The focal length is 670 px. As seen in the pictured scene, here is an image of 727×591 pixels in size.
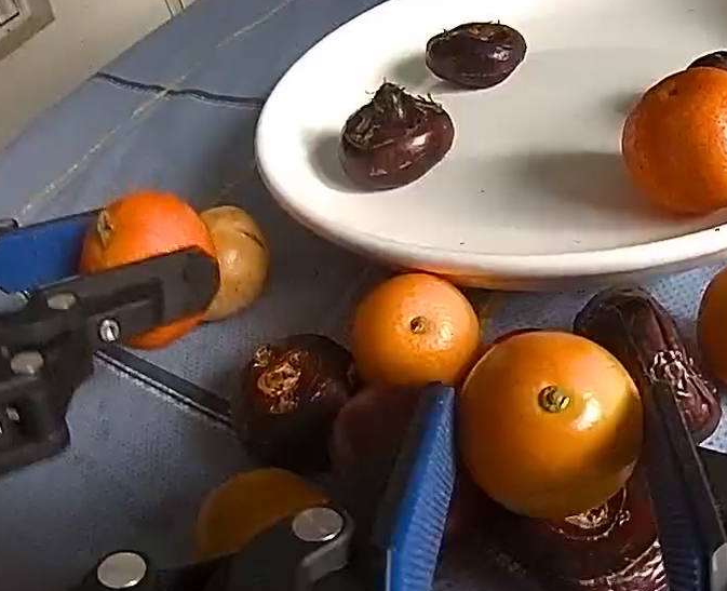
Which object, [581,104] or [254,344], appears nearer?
[254,344]

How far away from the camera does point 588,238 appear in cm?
20.0

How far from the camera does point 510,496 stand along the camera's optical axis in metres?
0.115

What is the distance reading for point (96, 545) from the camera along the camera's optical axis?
0.189 m

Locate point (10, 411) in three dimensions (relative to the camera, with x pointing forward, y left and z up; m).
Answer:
(0.115, 0.070, -0.023)

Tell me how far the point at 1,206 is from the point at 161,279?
0.303 metres

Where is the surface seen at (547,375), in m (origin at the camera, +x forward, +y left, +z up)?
(0.113, -0.032, -0.014)

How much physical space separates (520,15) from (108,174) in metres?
0.252

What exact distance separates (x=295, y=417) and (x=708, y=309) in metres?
0.110

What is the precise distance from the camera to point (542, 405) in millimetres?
110

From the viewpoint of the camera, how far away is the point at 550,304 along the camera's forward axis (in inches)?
7.68

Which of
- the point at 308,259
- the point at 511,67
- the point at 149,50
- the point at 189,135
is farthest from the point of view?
the point at 149,50

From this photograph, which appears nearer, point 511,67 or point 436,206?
point 436,206

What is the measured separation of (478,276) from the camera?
16.8cm

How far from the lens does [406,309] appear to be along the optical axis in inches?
6.58

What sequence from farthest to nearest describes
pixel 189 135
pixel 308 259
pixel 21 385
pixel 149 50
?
pixel 149 50, pixel 189 135, pixel 308 259, pixel 21 385

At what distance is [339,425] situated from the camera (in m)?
0.152

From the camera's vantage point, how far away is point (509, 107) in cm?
27.2

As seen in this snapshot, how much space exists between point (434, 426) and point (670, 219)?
0.420ft

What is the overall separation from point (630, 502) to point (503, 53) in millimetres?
218

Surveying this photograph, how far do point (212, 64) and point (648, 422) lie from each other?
1.376 feet

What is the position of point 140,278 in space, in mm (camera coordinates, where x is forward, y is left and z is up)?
(163, 57, 3)

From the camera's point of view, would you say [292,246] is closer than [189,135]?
Yes
